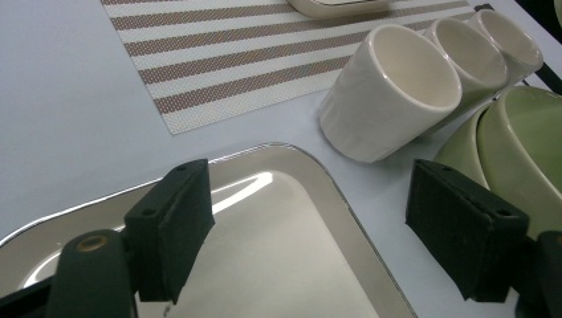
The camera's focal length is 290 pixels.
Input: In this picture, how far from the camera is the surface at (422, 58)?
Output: The depth of the surface at (422, 58) is 17.7 cm.
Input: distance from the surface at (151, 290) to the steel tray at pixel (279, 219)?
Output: In the real scene, the surface at (151, 290) and the steel tray at pixel (279, 219) are separated by 9.5 cm, point to point.
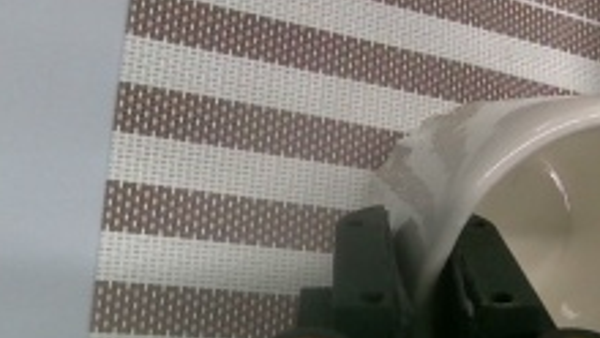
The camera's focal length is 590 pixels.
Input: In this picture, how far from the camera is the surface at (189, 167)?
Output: The depth of the surface at (189, 167) is 14.3 cm.
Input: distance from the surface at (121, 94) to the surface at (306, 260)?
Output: In the real scene, the surface at (121, 94) and the surface at (306, 260) are separated by 5.8 cm, point to point.
